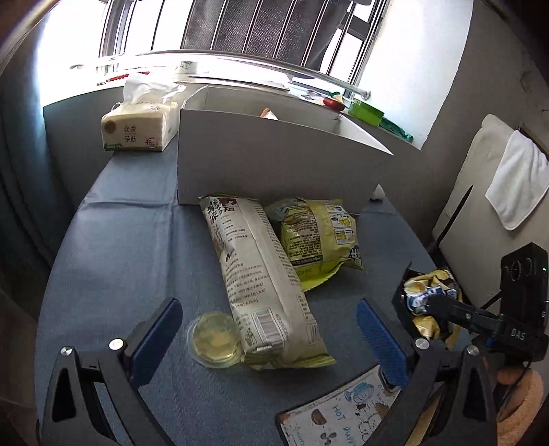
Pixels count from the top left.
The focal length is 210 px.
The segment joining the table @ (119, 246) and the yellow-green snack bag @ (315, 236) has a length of 20.1 centimetres.
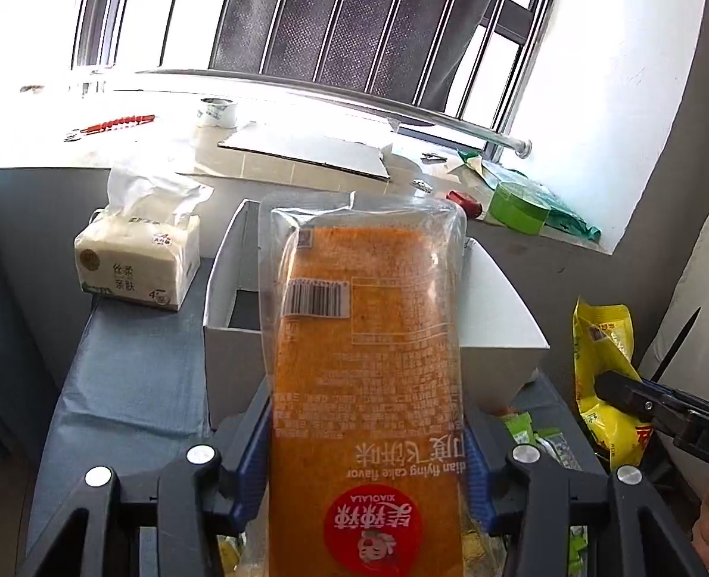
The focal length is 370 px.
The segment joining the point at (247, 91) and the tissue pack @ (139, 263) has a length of 57.6 centimetres.
